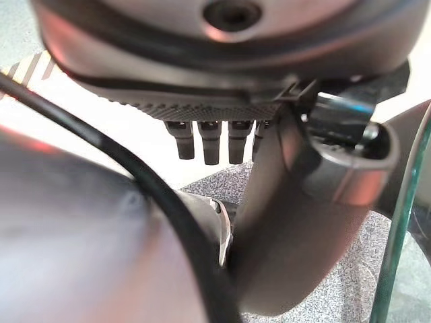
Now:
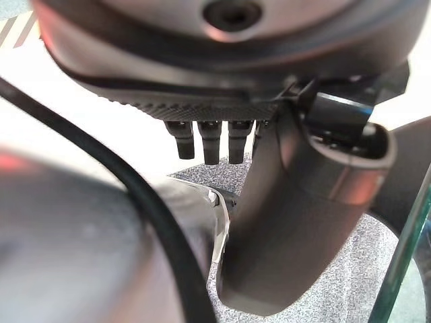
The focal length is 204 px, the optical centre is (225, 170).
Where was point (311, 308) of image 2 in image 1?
[330, 314]
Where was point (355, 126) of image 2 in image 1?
on the gripper
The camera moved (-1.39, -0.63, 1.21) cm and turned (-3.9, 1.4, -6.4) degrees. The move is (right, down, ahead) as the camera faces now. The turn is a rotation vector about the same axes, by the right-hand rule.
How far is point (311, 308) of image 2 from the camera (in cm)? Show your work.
In image 1: (330, 314)
Lens distortion: small
Corrected for the turn = (330, 314) rotated by (3.9, -1.4, 6.4) degrees = (304, 302)
Parallax in x = 304 − 311 = -7 px, too small to triangulate
Estimated depth ≈ 55.9 cm
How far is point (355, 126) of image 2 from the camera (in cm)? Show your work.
In image 1: it moves with the camera, so can't triangulate
Estimated depth ≈ 6.0 cm
